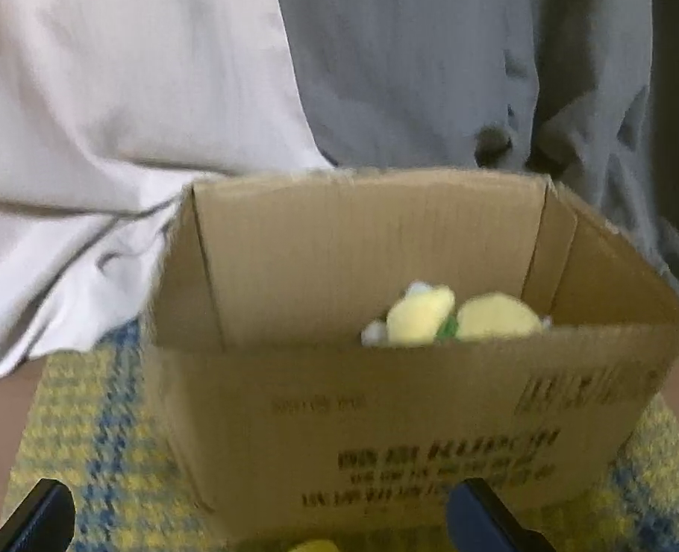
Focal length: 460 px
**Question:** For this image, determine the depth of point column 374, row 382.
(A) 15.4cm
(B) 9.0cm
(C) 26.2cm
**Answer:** A

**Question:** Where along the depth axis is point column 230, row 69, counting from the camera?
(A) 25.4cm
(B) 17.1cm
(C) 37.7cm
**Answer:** C

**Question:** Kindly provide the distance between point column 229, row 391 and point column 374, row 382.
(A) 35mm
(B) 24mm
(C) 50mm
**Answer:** C

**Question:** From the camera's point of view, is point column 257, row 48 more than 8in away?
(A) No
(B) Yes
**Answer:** B

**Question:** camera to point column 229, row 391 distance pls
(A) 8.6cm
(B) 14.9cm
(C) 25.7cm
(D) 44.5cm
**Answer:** B

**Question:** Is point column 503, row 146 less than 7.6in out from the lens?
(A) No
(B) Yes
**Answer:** A

